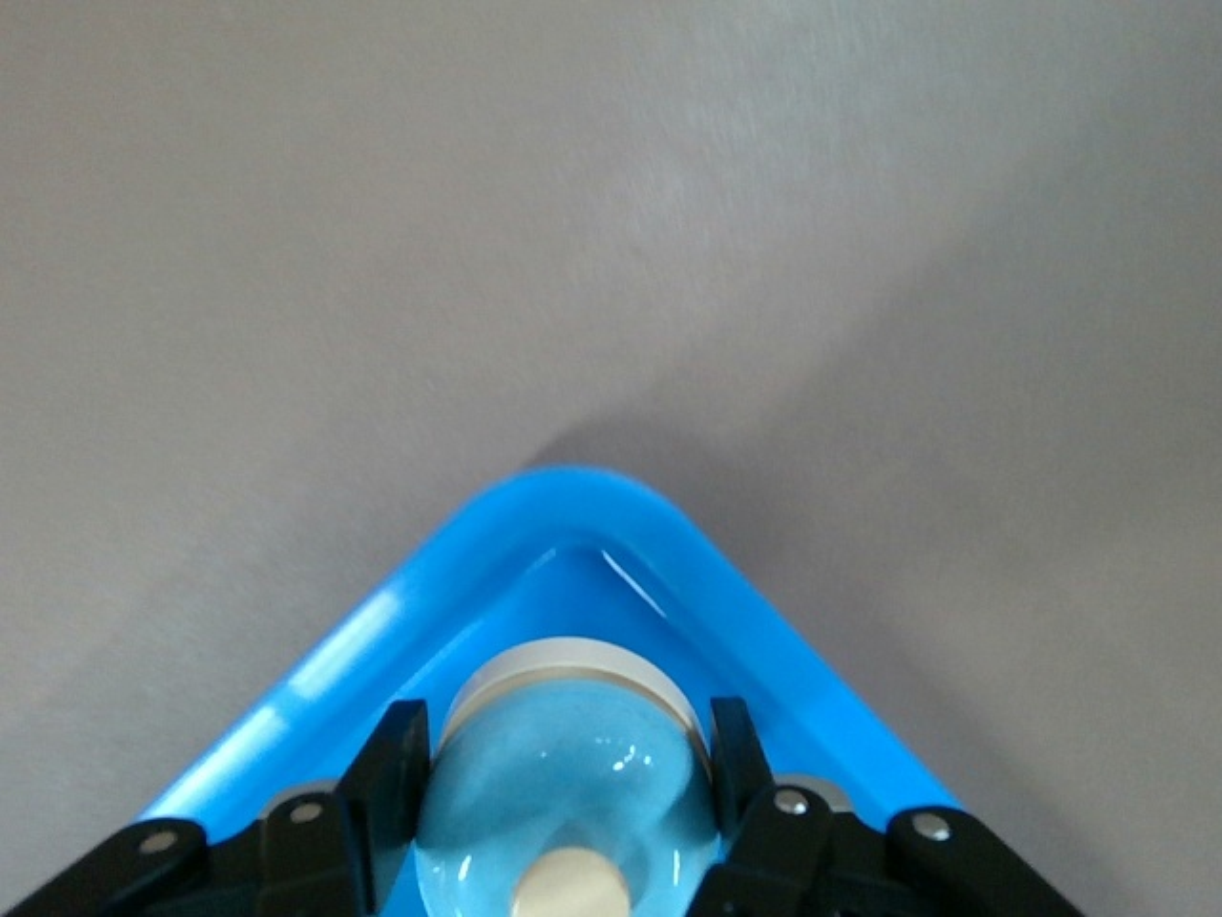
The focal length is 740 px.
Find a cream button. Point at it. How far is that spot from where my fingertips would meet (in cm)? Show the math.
Where the fingertips would meet: at (566, 730), depth ≈ 16.4 cm
Cream button: at (569, 879), depth ≈ 12.0 cm
Ahead = object depth - fingertip depth = 12.0 - 16.4 = -4.4 cm
Right of the fingertips ≈ 0.3 cm
Down from the fingertips ≈ 0.9 cm
Distance = √(ahead² + right² + down²) = √((-4.4)² + 0.3² + 0.9²) = 4.5 cm
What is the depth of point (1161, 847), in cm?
21.1
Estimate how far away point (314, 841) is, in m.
0.105
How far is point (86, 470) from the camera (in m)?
0.204
